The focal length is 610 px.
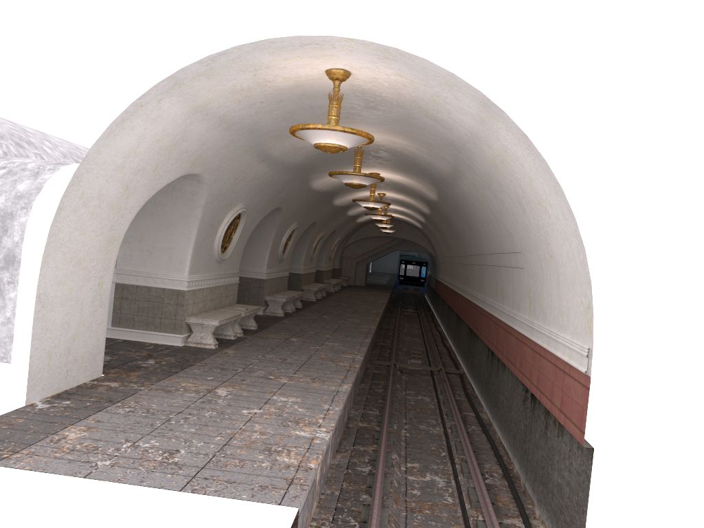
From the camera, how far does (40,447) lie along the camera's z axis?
5.16m

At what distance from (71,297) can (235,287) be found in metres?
6.77

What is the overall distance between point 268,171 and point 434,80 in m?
5.85

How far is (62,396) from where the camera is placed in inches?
267

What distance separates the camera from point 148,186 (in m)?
7.92

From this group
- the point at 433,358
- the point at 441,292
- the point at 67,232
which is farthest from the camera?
the point at 441,292

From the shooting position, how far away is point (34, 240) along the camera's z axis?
8.04 meters

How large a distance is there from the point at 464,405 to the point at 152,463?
28.8 feet

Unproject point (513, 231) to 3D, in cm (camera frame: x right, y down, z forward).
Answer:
(240, -49, 909)

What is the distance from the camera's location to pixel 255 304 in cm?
1661

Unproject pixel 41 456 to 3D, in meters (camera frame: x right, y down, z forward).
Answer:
(-2.53, 1.57, 4.97)

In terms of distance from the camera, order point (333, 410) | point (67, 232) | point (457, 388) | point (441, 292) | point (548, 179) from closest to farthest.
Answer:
point (548, 179)
point (67, 232)
point (333, 410)
point (457, 388)
point (441, 292)

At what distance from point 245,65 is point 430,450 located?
657cm

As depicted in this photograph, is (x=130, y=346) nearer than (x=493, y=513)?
No

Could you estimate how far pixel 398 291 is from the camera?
142 feet

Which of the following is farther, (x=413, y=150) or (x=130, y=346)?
(x=413, y=150)

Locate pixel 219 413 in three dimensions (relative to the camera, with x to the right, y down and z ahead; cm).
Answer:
(-146, 165, 673)

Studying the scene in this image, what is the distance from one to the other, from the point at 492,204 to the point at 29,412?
6965mm

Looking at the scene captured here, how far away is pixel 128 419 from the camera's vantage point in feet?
20.3

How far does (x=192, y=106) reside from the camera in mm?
7133

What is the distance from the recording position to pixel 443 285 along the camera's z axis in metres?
27.8

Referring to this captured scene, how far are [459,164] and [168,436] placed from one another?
6099 millimetres

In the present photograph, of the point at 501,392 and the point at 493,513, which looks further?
the point at 501,392
